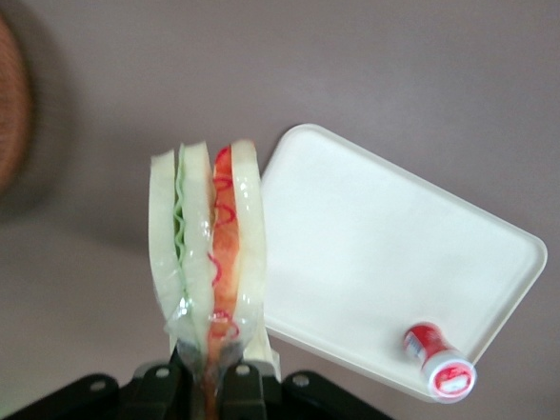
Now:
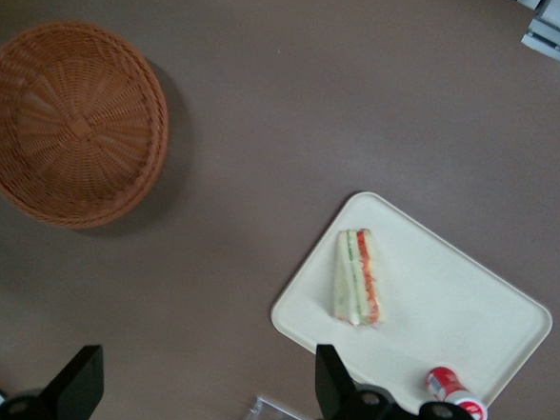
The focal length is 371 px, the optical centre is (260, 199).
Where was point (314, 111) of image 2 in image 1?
[223, 24]
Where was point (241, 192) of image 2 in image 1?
[147, 147]
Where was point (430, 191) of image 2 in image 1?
[387, 113]
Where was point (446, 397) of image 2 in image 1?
[427, 359]
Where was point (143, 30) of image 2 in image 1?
out of view
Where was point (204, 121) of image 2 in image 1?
[80, 58]
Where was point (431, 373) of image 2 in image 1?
[409, 333]
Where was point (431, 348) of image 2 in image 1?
[408, 303]
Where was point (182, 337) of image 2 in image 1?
[111, 331]
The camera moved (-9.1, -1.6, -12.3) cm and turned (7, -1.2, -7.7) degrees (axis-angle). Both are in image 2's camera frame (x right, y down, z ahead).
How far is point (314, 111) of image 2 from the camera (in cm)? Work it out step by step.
Same point in image 1: (223, 24)
Lens distortion: small
Without the rotation = (223, 24) rotated by (-7, 1.2, 7.7) degrees = (252, 74)
Parallax in x = 252 - 314 = -62 px
Pixels from centre = 252 - 260 = -8 px
Depth = (focal length * move right - pixels from centre * move ahead) / parallax = (371 * (-9.1) - (-8) * (-12.3)) / (-62) = (-3376.1 - 98.4) / (-62) = -3474.5 / (-62) = 56.0 cm
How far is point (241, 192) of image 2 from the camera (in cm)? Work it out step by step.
Same point in image 1: (147, 147)
Lens distortion: small
Without the rotation = (147, 147) rotated by (-7, 1.2, 7.7) degrees = (162, 179)
Parallax in x = 162 - 241 = -79 px
Pixels from centre = 162 - 260 = -98 px
Depth = (focal length * move right - pixels from centre * move ahead) / parallax = (371 * (-9.1) - (-98) * (-12.3)) / (-79) = (-3376.1 - 1205.4) / (-79) = -4581.5 / (-79) = 58.0 cm
